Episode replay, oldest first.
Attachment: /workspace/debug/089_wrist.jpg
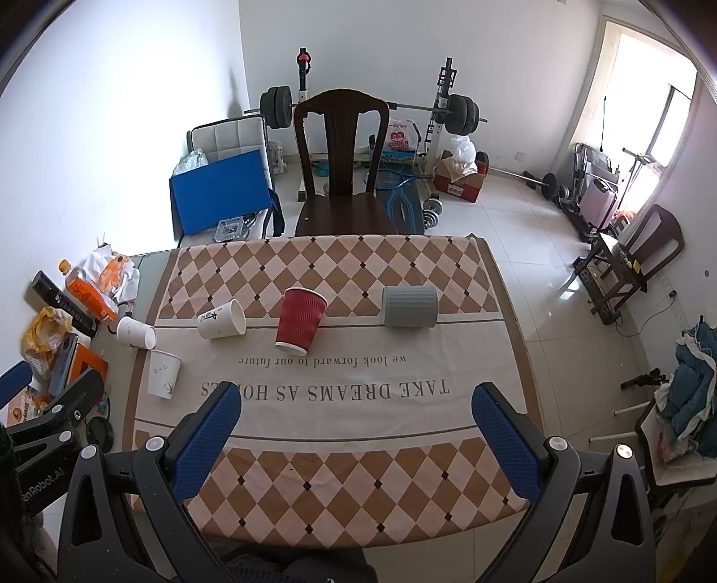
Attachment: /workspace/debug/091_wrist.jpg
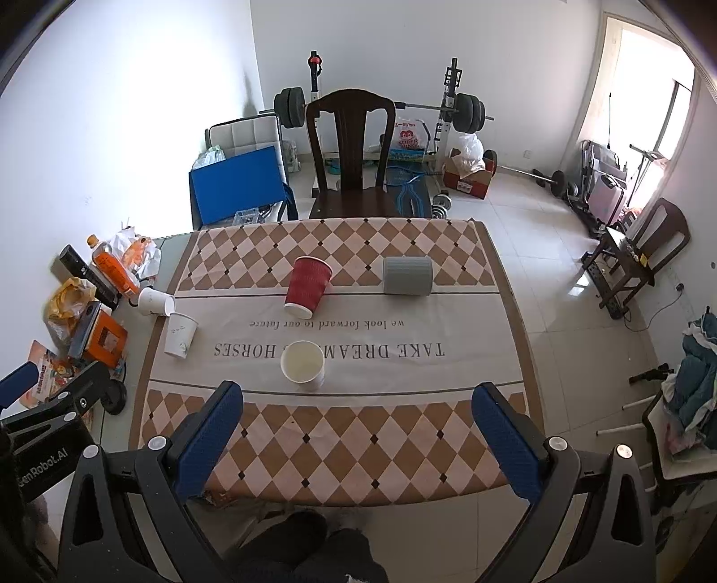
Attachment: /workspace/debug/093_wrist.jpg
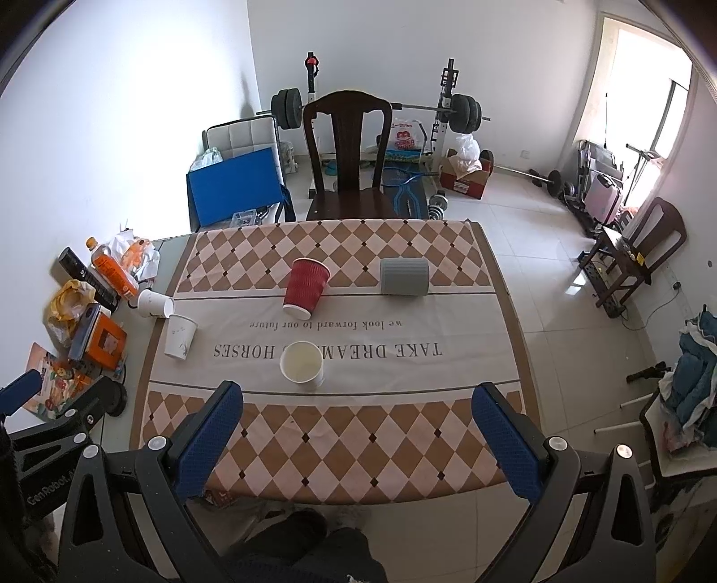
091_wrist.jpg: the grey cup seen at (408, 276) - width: 0.10 m
